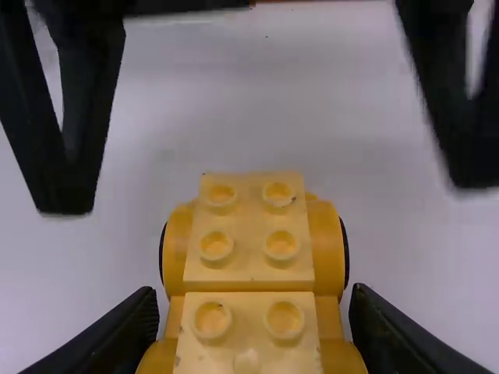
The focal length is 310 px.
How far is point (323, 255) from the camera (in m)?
0.090
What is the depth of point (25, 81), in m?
0.062
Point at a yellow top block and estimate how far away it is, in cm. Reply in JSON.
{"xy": [235, 333], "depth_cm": 6.9}
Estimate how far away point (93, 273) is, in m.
0.123
